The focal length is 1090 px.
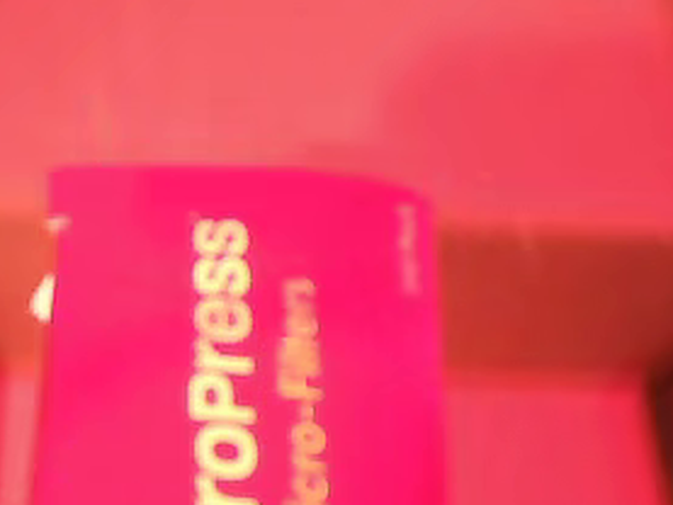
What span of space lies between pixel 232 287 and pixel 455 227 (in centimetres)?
12.5

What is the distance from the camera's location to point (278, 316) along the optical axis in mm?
97

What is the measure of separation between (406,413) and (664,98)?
17.6 cm

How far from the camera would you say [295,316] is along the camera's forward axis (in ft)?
0.320

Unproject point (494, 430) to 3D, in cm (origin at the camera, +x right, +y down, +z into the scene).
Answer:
(3.7, 4.2, 26.1)

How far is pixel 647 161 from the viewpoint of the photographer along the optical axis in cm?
23.6

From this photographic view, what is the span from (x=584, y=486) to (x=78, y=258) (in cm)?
18.6

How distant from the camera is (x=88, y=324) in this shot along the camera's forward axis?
9.4 cm

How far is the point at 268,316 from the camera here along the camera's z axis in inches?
3.81

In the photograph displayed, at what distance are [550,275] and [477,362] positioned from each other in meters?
0.038

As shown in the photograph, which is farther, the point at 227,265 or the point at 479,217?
the point at 479,217

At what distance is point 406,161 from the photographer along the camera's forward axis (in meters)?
0.232

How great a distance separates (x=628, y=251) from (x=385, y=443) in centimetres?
14.7

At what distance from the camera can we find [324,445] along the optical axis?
0.090 metres

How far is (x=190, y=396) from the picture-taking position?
0.295 feet

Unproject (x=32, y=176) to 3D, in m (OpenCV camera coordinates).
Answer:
(-0.059, -0.015, 0.210)

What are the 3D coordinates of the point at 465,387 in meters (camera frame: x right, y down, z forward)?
(0.031, 0.032, 0.266)

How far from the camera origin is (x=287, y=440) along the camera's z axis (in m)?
0.089
